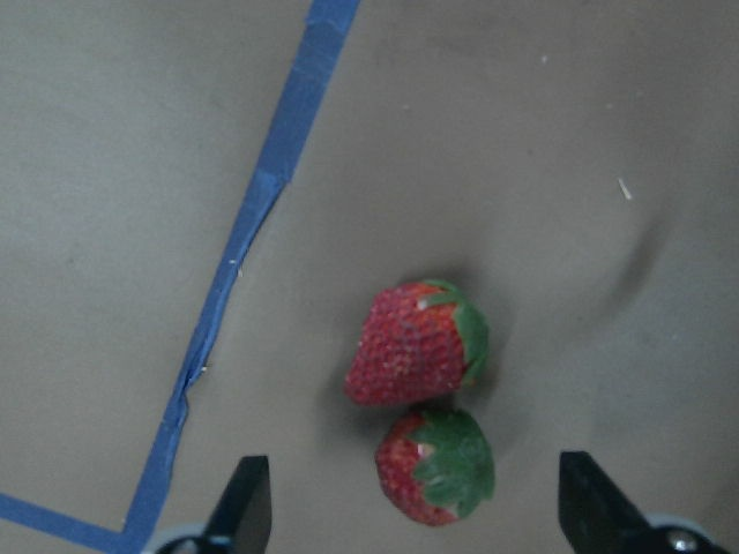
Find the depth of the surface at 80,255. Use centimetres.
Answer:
14.9 cm from the camera.
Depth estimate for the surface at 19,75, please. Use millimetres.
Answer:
Roughly 135 mm.
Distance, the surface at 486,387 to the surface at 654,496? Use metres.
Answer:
About 0.071 m apart.
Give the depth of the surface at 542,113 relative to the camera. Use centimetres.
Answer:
Around 13.8 cm.
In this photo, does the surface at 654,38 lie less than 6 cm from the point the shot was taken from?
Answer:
No
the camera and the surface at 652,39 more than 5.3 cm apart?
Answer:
Yes
